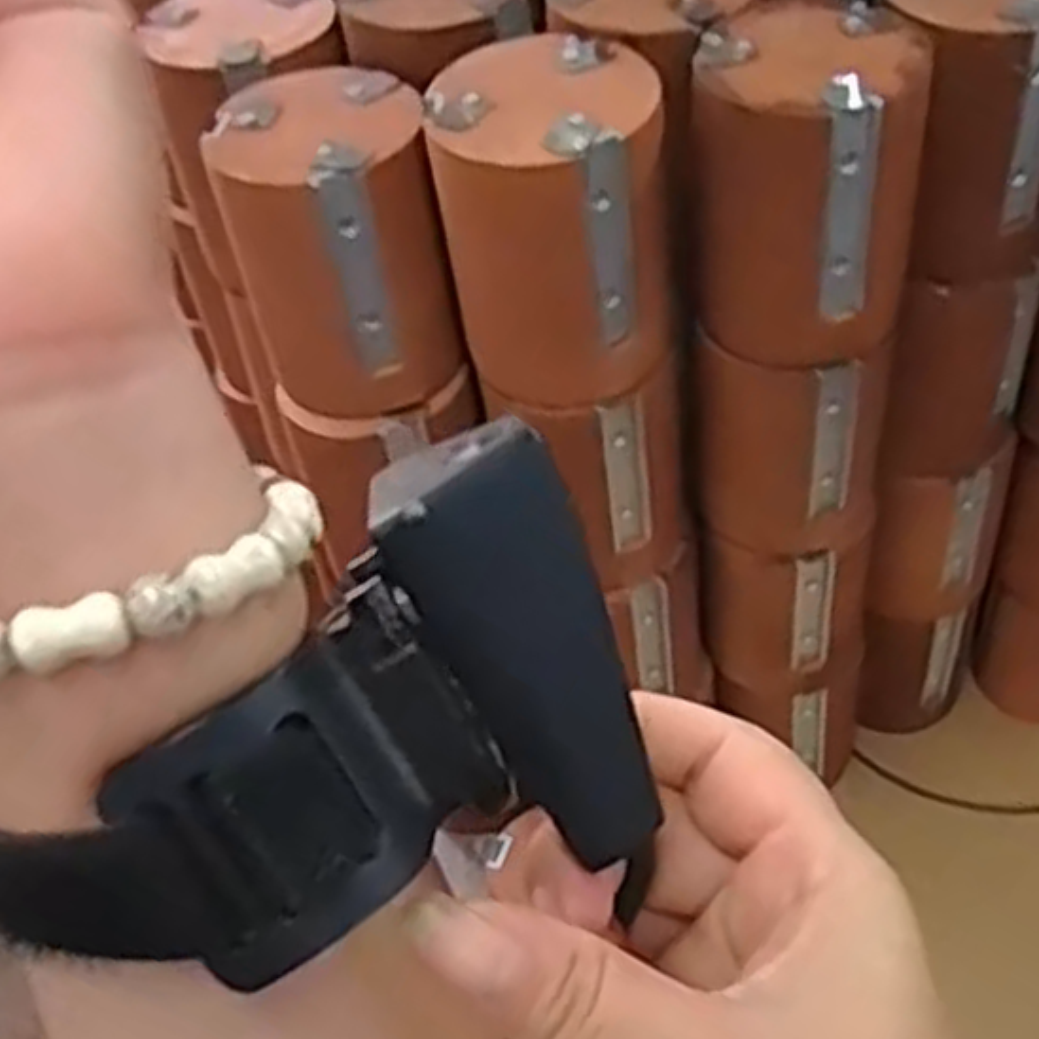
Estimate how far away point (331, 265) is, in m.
0.462
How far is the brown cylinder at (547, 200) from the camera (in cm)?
46.9
